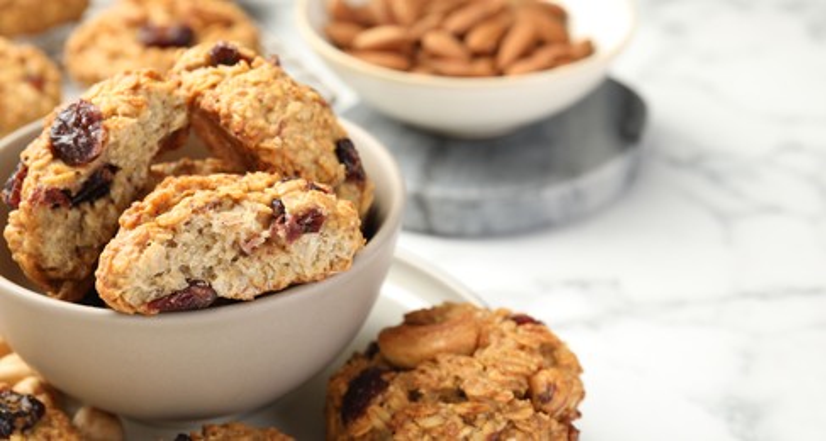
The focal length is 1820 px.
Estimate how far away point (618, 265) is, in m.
0.564
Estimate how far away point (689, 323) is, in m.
0.536
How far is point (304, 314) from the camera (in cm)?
42.5
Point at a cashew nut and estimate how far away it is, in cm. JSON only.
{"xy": [429, 334], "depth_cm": 45.4}
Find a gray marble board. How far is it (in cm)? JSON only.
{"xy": [516, 168], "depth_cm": 58.5}
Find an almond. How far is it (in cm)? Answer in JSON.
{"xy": [384, 58], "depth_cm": 59.6}
